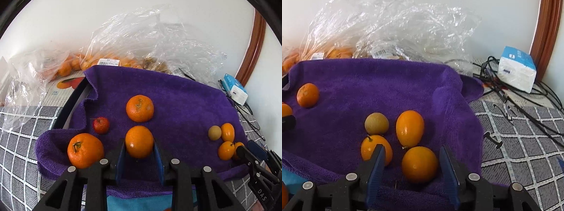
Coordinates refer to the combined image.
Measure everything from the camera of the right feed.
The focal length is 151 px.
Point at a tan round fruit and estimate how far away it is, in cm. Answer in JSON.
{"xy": [376, 124], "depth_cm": 16.1}
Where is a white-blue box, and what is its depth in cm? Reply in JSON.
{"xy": [517, 72], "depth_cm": 25.2}
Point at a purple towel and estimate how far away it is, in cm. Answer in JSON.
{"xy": [361, 90], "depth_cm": 23.6}
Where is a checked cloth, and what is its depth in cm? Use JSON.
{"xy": [519, 139], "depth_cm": 16.9}
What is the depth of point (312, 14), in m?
0.31
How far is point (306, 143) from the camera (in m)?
0.16
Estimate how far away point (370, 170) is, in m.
0.08
